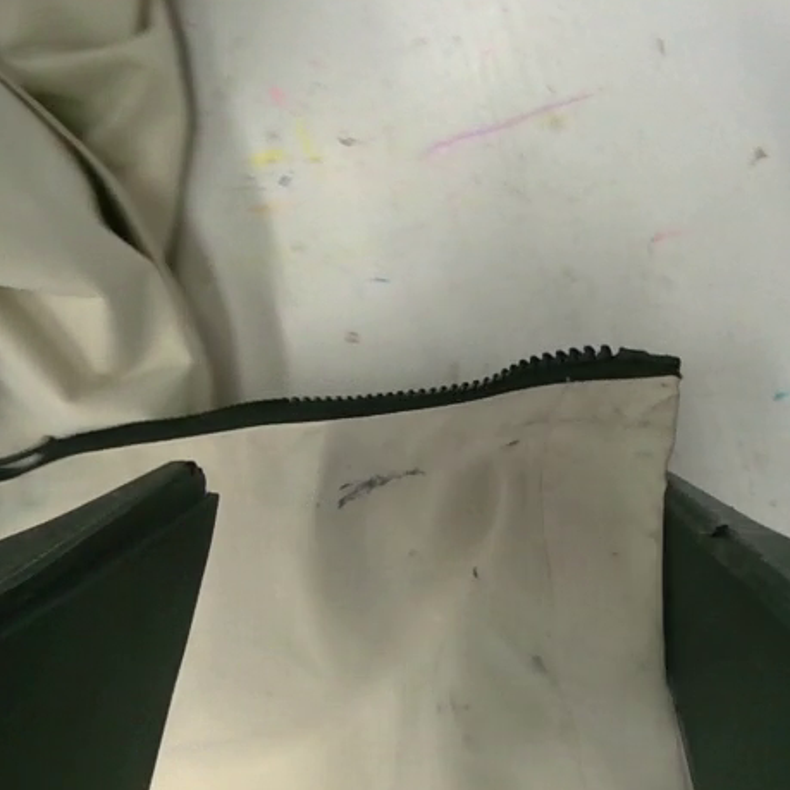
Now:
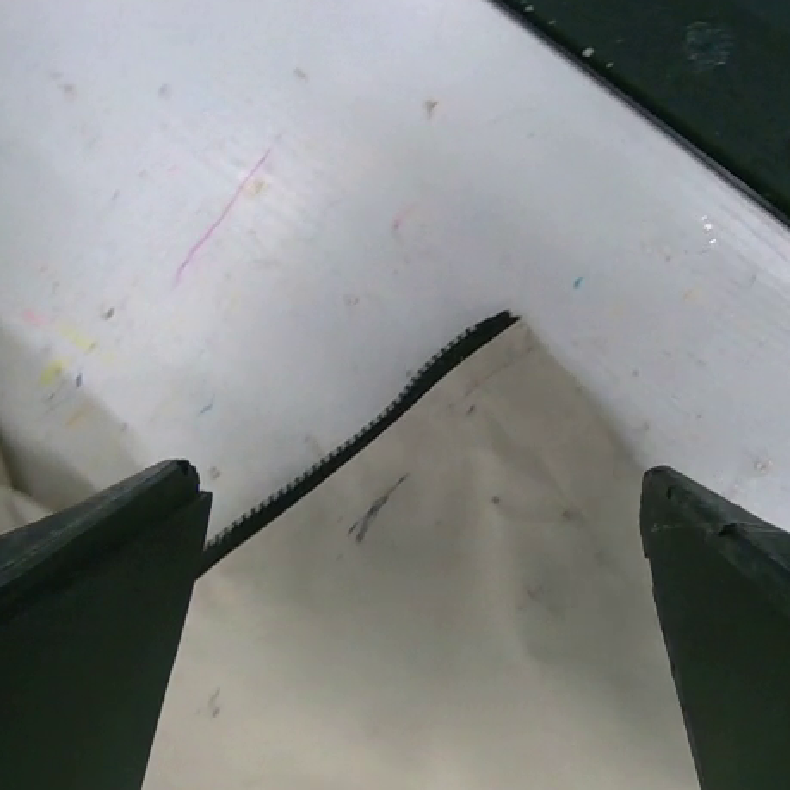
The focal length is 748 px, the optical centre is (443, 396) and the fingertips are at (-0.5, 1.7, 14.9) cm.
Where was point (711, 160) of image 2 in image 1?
out of view
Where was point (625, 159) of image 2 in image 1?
out of view
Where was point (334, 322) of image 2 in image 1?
[542, 283]
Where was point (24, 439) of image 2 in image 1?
[201, 203]
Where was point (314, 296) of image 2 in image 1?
[539, 248]
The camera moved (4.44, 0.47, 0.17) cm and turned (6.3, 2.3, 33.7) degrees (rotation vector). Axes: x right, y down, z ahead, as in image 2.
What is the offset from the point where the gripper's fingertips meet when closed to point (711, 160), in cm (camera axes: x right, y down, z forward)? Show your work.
In image 1: out of view, so can't triangulate
Estimated depth ≈ 22.8 cm
Right of the camera ≈ 8.3 cm
Down from the camera ≈ -7.3 cm
Offset = (right, down, depth) - fingertips = (8.3, -7.3, 22.8) - (-0.5, 1.7, 14.9) = (8.8, -9.0, 7.9) cm
Between the fingers? no
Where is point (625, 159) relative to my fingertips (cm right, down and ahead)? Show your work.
In image 1: out of view, so can't triangulate
Estimated depth ≈ 23.5 cm
Right of the camera = (x - centre x) × depth / focal length = (625 - 443) × 23.5 / 748 = 5.7 cm
Down from the camera = (y - centre y) × depth / focal length = (159 - 396) × 23.5 / 748 = -7.4 cm
Offset = (right, down, depth) - fingertips = (5.7, -7.4, 23.5) - (-0.5, 1.7, 14.9) = (6.2, -9.1, 8.6) cm
Between the fingers? no
